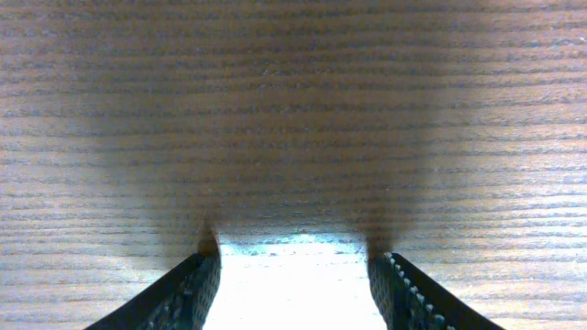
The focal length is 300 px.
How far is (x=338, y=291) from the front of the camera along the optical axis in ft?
0.335

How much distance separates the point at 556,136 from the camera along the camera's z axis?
0.285ft

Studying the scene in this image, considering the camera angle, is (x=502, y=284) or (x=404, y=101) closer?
(x=404, y=101)

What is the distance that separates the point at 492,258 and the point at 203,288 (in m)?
0.095

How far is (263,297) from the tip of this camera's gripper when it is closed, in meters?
0.016

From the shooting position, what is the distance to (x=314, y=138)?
0.276 ft

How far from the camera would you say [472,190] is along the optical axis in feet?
0.300

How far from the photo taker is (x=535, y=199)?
94 mm

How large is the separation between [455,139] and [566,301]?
0.266ft

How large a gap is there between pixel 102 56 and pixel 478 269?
13.1 cm

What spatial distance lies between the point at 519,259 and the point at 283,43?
105mm

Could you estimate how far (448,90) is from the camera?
3.19 inches

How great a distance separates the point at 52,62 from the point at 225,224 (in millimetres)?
62

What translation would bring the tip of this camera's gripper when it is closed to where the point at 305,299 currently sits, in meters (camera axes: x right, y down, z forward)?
(0.005, 0.013, 0.007)

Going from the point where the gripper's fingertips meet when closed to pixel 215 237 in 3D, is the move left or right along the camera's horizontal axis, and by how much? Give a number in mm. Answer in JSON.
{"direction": "left", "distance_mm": 24}

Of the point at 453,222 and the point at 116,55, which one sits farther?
the point at 453,222

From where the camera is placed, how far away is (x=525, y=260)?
10.1 centimetres

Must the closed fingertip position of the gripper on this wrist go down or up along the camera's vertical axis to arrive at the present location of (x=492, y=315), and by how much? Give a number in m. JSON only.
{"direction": "down", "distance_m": 0.022}

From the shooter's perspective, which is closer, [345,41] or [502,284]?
[345,41]

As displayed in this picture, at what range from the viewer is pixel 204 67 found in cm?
7.6

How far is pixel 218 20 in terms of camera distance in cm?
7.3

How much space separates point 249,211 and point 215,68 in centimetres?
4.2

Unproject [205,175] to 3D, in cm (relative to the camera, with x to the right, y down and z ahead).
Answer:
(-2.6, 0.3, 8.6)

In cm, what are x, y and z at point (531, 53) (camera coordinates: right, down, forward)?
(6.3, -3.0, 7.9)

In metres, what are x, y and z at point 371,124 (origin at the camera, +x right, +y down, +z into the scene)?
(0.021, -0.012, 0.083)
